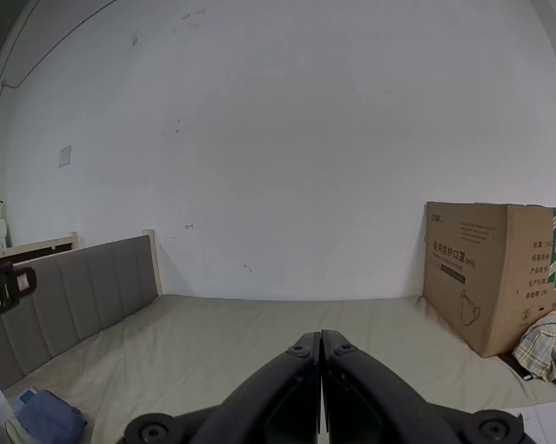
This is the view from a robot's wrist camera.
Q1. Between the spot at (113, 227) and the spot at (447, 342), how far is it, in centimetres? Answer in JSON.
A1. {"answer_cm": 192.6}

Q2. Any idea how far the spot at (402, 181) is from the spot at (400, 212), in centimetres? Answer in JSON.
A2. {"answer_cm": 15.1}

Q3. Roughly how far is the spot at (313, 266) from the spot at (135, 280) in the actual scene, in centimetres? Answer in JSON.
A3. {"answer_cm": 93.7}

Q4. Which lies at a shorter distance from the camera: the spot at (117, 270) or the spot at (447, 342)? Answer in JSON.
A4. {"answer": "spot at (447, 342)"}

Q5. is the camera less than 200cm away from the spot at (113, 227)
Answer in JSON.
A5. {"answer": true}

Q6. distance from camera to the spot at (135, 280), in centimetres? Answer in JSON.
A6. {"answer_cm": 112.2}

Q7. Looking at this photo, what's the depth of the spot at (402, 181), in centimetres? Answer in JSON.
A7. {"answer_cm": 103.0}

